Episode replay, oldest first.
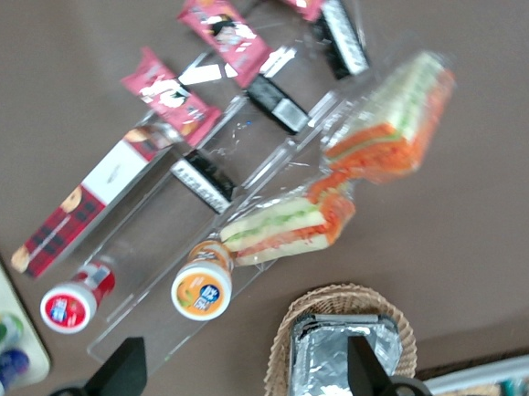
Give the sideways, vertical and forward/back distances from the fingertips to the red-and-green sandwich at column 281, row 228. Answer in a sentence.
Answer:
Using the gripper's own axes, the move from the fingertips to the red-and-green sandwich at column 281, row 228 is 1.8 centimeters to the right, 2.4 centimeters up and 16.5 centimeters forward.
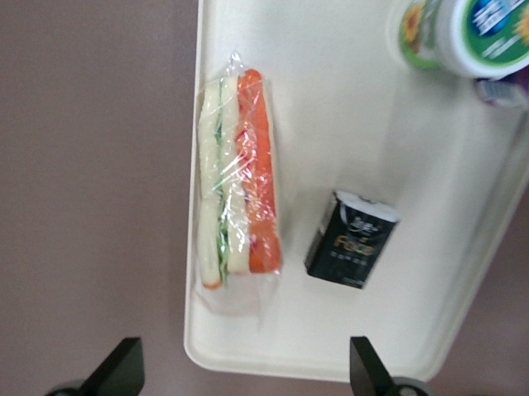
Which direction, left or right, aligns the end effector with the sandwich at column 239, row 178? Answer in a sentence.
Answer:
The sandwich at column 239, row 178 is positioned to the gripper's left.
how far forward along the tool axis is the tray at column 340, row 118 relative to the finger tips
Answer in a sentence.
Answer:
The forward offset of the tray at column 340, row 118 from the gripper's fingertips along the gripper's pointing direction is 13.0 centimeters.
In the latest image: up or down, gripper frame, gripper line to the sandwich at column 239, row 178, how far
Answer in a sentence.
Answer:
The up/down move of the end effector in its own frame that lines it up with the sandwich at column 239, row 178 is 7.0 centimeters up.
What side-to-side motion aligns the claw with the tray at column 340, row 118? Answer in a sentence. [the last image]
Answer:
The left/right displacement of the tray at column 340, row 118 relative to the tool tip is 6.1 centimeters to the right.
